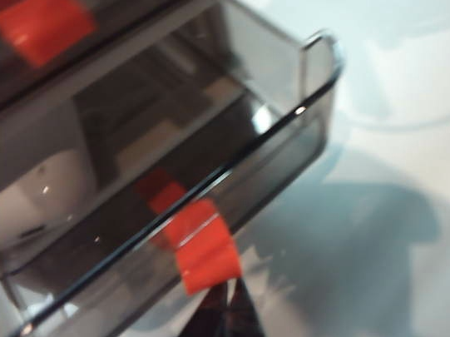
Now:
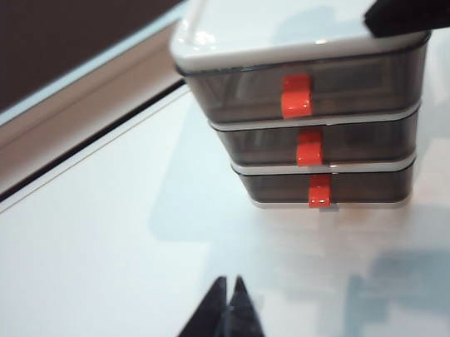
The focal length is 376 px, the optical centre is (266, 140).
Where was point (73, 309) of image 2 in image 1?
out of view
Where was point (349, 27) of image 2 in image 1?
out of view
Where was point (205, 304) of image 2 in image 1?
on the gripper
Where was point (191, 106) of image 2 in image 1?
out of view
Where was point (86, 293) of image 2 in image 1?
out of view
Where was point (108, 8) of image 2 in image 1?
out of view
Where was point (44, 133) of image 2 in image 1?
out of view
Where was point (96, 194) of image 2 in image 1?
out of view
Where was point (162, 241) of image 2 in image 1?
out of view
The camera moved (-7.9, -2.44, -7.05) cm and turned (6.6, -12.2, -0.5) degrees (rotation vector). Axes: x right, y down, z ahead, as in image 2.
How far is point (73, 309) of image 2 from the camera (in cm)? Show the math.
Match in image 1: out of view, so can't triangulate
Depth ≈ 29.4 cm
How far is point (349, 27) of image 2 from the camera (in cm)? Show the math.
Match in image 1: out of view, so can't triangulate
Depth ≈ 16.9 cm
